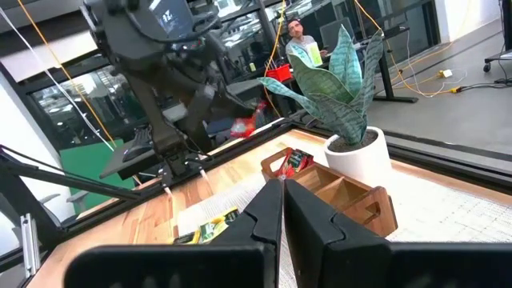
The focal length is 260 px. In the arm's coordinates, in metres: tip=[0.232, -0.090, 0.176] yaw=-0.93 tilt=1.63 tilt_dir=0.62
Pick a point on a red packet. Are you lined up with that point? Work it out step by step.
Red packet: pixel (295, 161)
Spot straight below the gripper: below the image
Gap right in the image ≈ 0.006 m
Gap up in the image ≈ 0.339 m
Image right, in the arm's axes = (cos(yaw), sin(yaw)) = (cos(-0.93), sin(-0.93)) = (0.598, -0.802)
Image up, in the arm's axes = (-sin(yaw), cos(yaw)) = (0.802, 0.598)
Move = gap right × image right + gap up × image up = 0.006 × (0.598, -0.802) + 0.339 × (0.802, 0.598) = (0.275, 0.198) m
Target = tip + move = (0.232, -0.090) + (0.275, 0.198) = (0.507, 0.108) m
Distance to move = √(0.275² + 0.198²) = 0.339 m
Lined up (within 0.02 m)? 0.339 ≥ 0.02, so no
